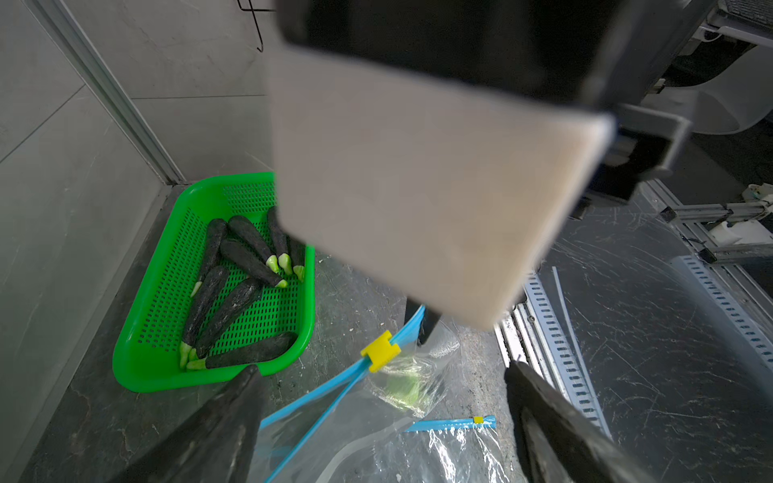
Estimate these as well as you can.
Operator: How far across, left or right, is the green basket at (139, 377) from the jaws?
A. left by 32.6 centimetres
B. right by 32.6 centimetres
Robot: A
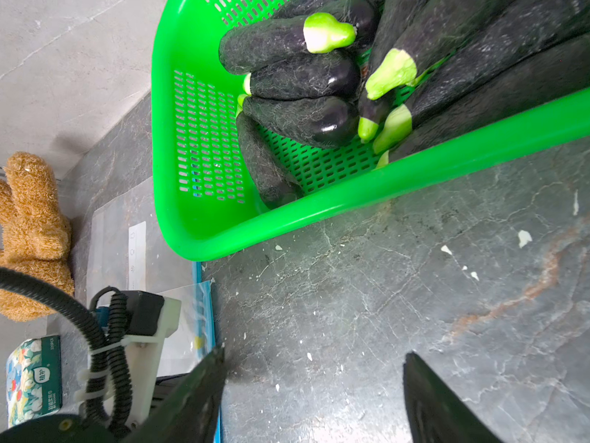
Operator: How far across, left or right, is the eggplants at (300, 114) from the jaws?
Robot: left by 1.5 centimetres
